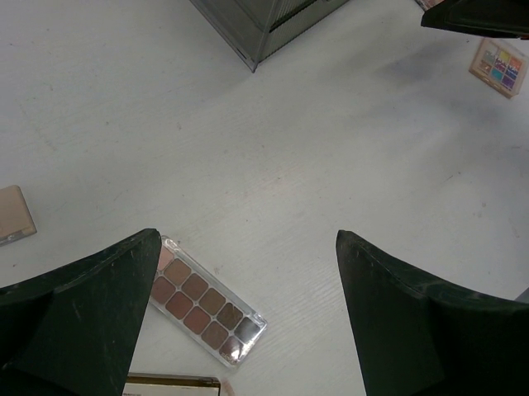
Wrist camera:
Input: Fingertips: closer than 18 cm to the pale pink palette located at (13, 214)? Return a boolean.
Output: False
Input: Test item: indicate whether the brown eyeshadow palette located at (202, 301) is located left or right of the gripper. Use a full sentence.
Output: Horizontally, the brown eyeshadow palette located at (202, 301) is offset from the gripper to the left.
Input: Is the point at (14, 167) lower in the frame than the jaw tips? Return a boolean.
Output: False.
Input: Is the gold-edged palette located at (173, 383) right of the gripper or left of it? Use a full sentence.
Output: Relative to my fingers, the gold-edged palette located at (173, 383) is on my left.
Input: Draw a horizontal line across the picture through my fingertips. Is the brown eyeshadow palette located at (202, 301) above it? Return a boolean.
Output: False.
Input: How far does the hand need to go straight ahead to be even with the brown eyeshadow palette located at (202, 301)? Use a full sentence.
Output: The remaining forward travel before the fingers are even with the brown eyeshadow palette located at (202, 301) is 3.4 cm.
